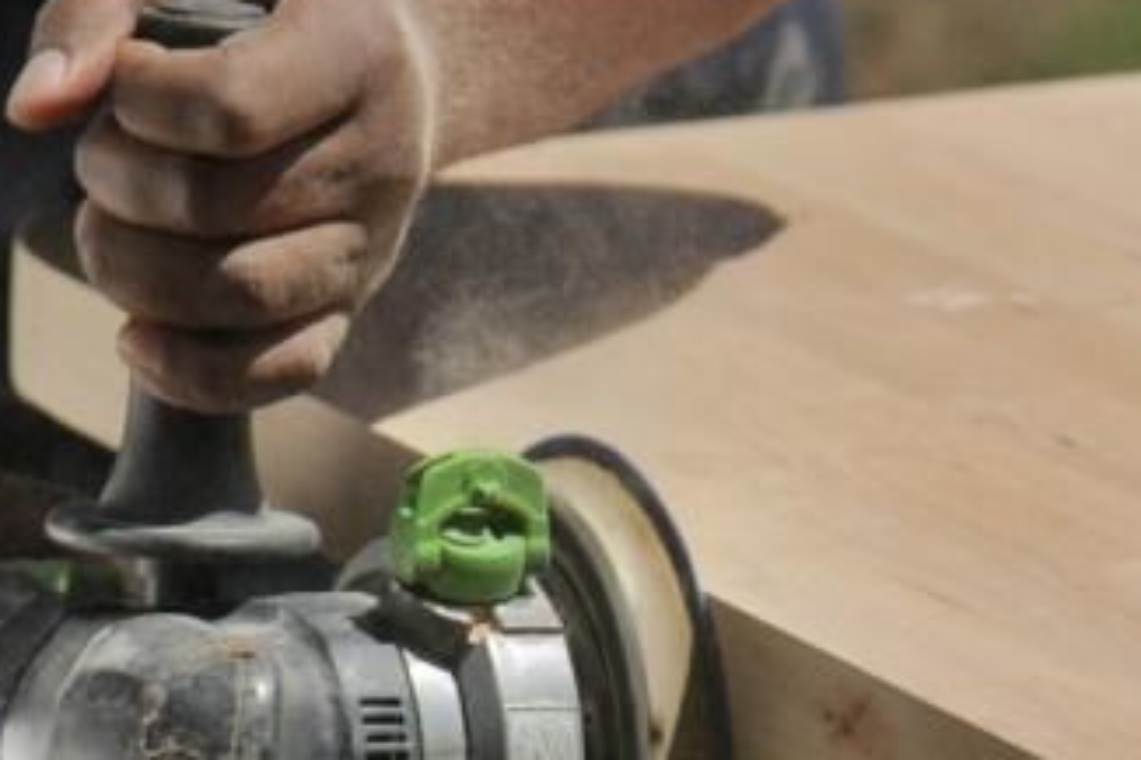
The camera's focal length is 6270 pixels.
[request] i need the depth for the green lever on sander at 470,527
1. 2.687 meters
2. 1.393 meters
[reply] 2.
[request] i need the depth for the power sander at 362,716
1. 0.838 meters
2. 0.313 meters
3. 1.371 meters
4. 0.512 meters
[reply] 3.
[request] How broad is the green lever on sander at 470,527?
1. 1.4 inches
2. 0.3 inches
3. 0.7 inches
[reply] 1.
